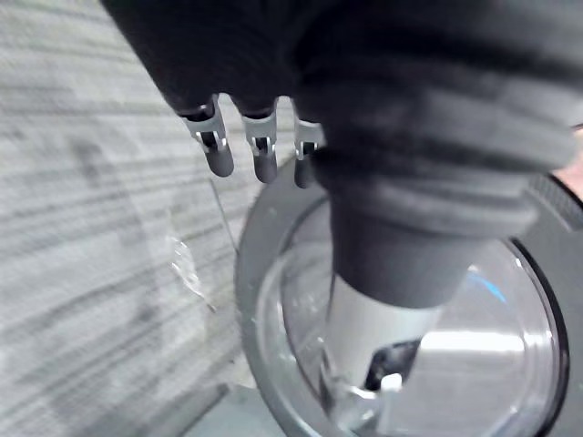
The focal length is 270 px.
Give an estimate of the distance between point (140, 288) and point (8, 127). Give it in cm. 31.9 centimeters
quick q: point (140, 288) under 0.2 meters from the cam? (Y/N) N
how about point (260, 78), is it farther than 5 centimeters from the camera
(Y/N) Y
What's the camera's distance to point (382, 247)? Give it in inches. The camera is 2.6 inches from point (382, 247).
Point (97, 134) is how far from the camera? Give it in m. The depth is 0.495 meters.
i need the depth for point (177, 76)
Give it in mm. Approximately 80 millimeters.
